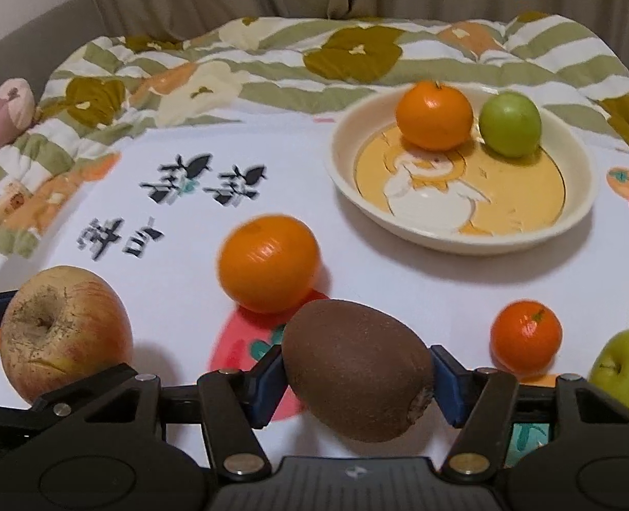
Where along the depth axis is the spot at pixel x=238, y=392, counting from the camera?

0.100 m.

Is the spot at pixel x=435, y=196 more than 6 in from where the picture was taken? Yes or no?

Yes.

